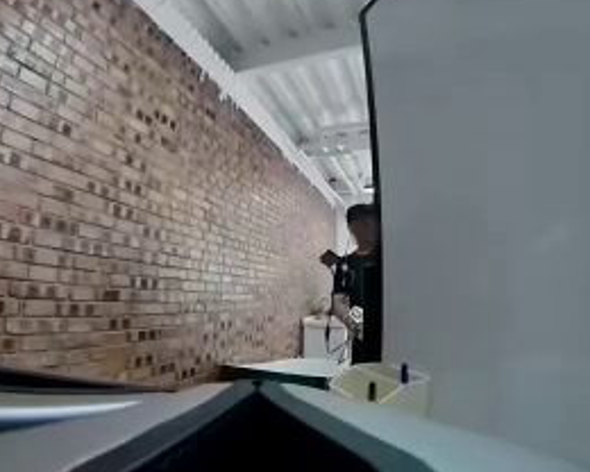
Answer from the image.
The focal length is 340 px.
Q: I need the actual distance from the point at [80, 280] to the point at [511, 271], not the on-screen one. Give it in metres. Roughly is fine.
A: 1.36 m or so.
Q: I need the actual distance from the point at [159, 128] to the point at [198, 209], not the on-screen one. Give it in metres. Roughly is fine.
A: 0.53 m or so.
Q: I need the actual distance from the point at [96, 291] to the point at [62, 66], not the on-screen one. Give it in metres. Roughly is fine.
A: 0.92 m or so.
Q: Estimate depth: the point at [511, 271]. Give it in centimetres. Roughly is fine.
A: The camera is 38 cm from the point at [511, 271].
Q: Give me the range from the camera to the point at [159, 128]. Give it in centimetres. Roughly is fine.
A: It's roughly 165 cm from the lens.
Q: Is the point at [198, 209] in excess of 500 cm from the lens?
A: no
